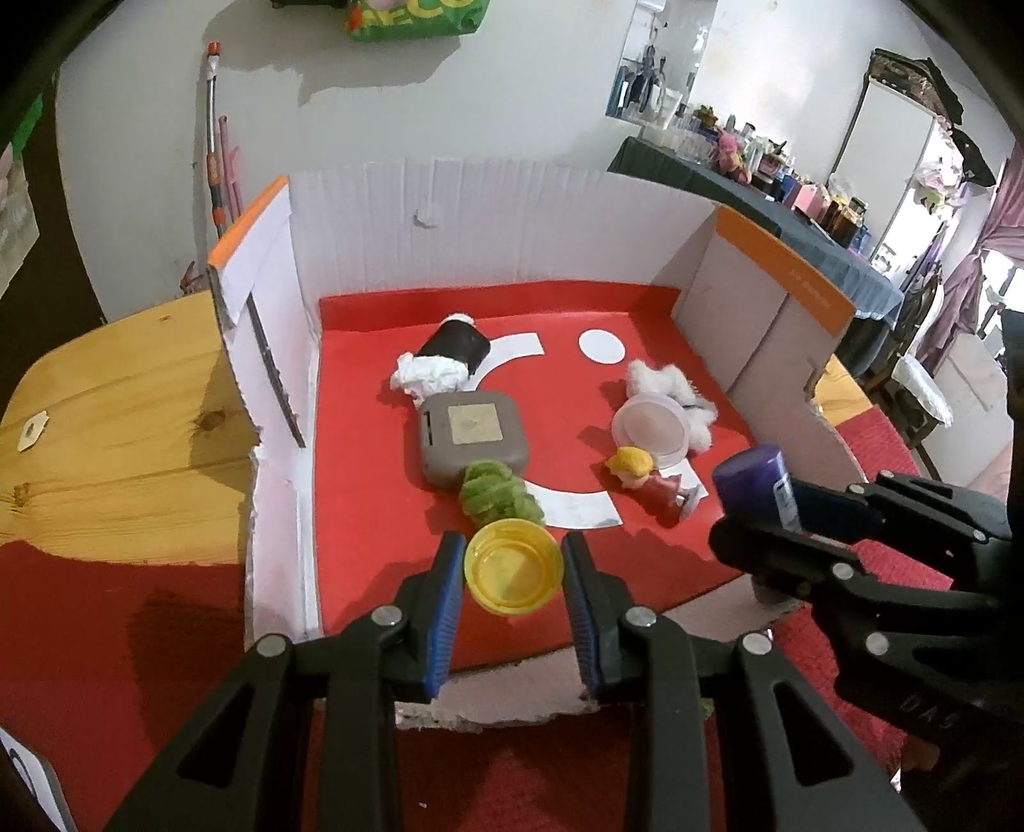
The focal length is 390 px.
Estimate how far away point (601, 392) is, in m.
0.228
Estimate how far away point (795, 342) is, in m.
0.186
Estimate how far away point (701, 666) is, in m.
0.064
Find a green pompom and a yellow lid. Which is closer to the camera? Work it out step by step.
Green pompom: pixel (492, 492), depth ≈ 14.4 cm
Yellow lid: pixel (513, 564), depth ≈ 11.6 cm
Depths: 11.6 < 14.4
Answer: yellow lid
